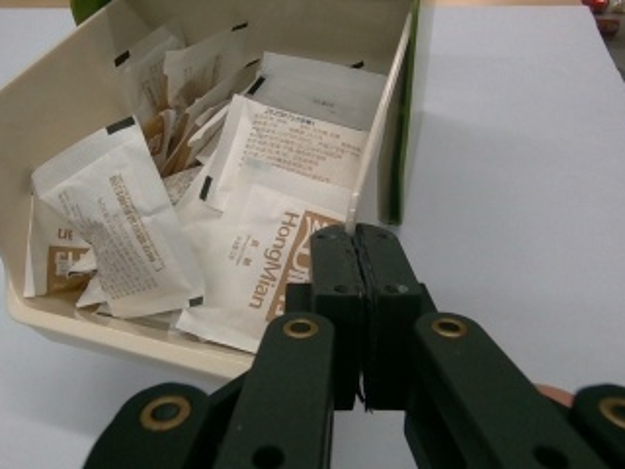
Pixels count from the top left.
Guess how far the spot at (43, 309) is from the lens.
157 mm
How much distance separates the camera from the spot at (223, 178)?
166 mm
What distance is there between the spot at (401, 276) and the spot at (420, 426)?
27 mm
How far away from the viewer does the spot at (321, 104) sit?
187 mm
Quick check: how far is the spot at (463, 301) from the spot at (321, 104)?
116 mm
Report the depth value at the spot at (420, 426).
73 mm
